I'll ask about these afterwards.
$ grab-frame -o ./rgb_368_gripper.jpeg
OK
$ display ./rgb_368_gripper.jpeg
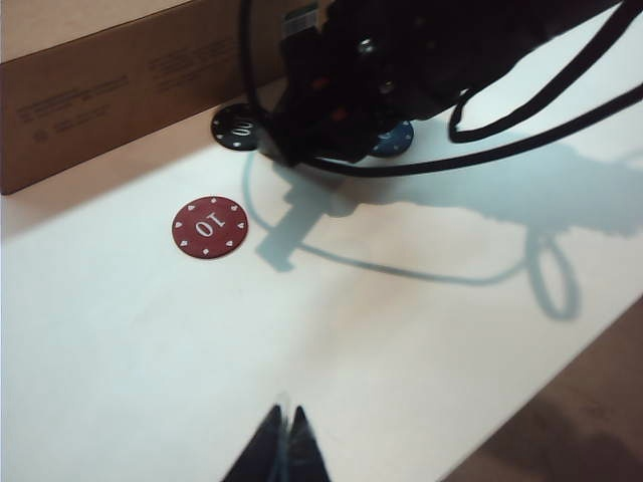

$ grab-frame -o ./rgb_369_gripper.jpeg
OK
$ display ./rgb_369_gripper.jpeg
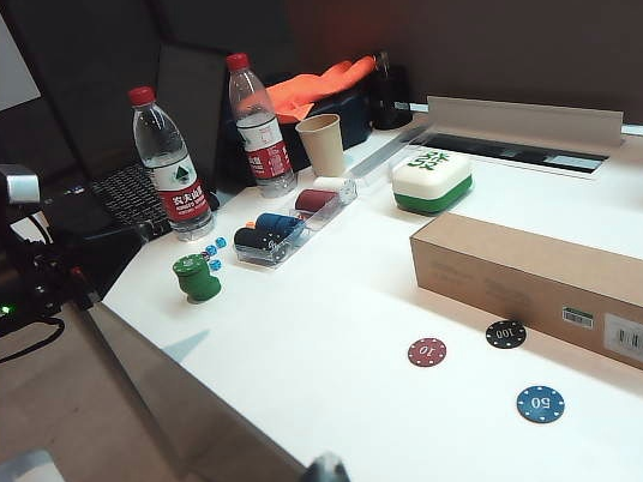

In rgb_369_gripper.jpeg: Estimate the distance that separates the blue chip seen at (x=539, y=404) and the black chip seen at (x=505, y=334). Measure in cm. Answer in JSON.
{"value_cm": 9}
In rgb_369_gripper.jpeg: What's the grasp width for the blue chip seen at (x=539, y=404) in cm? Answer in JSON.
{"value_cm": 4}
